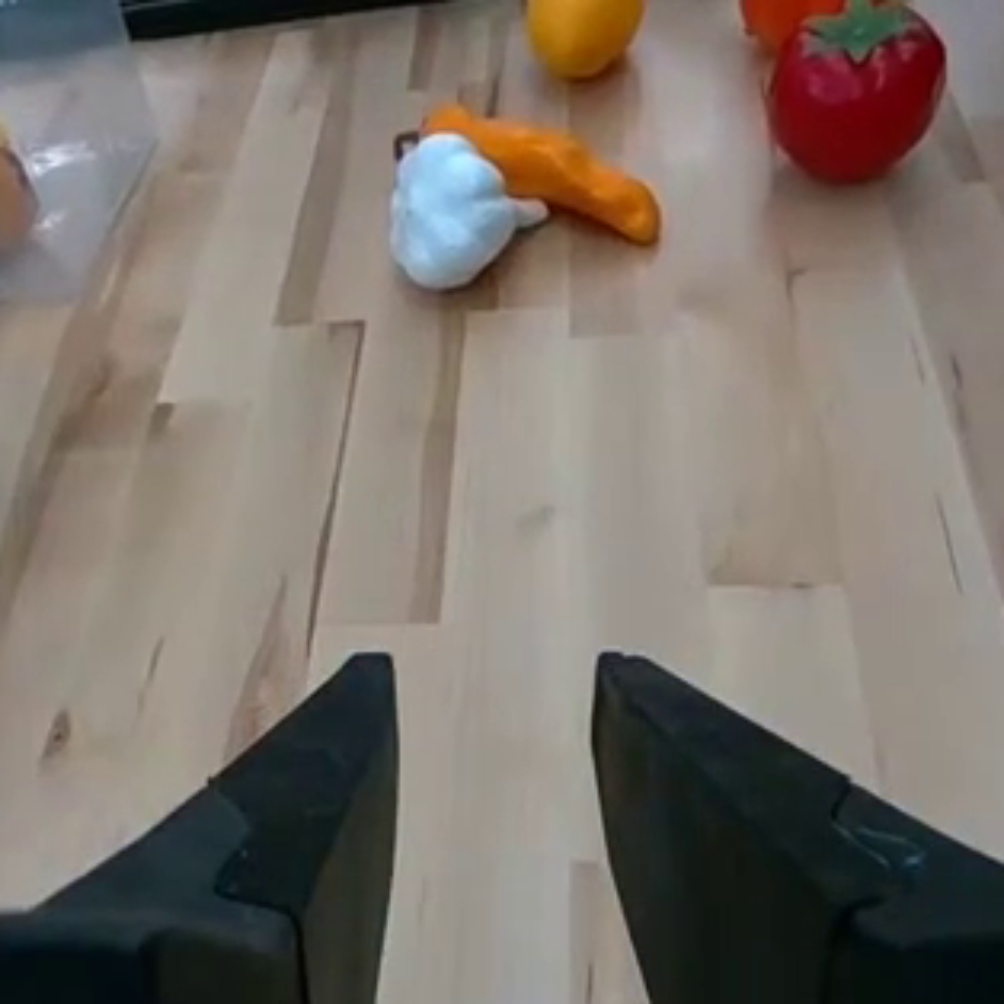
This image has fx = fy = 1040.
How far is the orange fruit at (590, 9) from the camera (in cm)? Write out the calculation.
True size ≈ 5.6 cm
Opposite edges: (529, 9), (641, 9)
Size in pixels = 641 - 529 = 112 px
Depth = focal length * true size / size in pixels = 1040 * 5.6 / 112 = 52.0 cm
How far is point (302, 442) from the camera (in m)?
0.414
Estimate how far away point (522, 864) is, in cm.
29.5
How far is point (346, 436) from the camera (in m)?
0.412
